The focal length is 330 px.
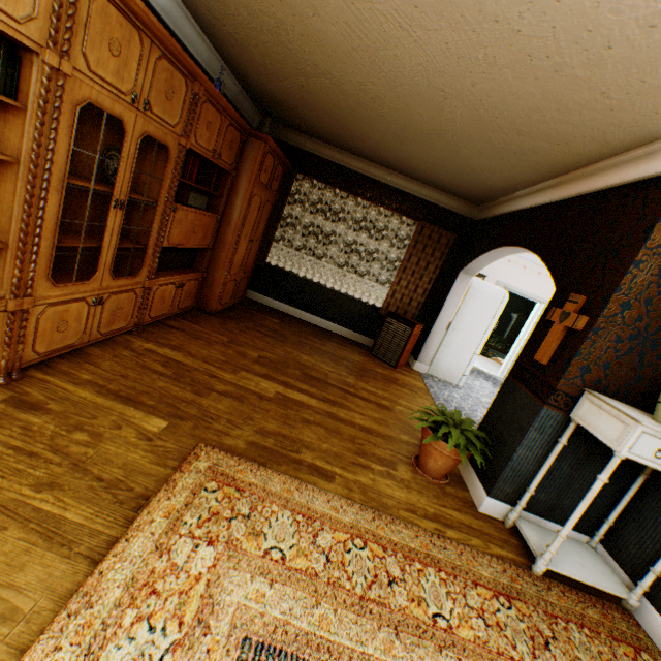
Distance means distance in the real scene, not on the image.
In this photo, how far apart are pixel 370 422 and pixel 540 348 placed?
1.84 meters

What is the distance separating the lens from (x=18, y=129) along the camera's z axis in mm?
1814

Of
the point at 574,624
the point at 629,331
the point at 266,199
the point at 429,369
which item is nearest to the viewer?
the point at 574,624

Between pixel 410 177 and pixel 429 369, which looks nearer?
pixel 410 177

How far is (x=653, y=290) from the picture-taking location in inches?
94.8

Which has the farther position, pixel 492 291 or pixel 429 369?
pixel 429 369

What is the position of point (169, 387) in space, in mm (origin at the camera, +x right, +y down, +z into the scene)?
(-1408, 503, 2898)

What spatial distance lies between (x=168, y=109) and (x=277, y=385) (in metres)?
2.74

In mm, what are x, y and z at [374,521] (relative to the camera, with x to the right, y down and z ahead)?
(305, 1324, 2297)

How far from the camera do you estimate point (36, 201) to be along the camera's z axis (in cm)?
199

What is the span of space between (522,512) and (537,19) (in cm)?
354

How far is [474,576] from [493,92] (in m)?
3.56

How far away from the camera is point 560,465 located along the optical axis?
2779mm

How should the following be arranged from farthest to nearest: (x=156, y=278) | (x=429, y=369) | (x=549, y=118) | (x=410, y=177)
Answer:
1. (x=429, y=369)
2. (x=410, y=177)
3. (x=156, y=278)
4. (x=549, y=118)

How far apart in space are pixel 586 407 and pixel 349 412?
2152 millimetres

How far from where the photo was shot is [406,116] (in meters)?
3.62

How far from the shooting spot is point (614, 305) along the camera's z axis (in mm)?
2451

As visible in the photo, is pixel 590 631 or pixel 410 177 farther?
pixel 410 177

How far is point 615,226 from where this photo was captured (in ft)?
8.77

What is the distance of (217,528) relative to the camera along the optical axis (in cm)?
180

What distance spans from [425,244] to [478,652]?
5668 millimetres

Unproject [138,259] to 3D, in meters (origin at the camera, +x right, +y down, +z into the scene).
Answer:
(-1.94, -0.72, 3.34)

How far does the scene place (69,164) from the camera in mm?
2084
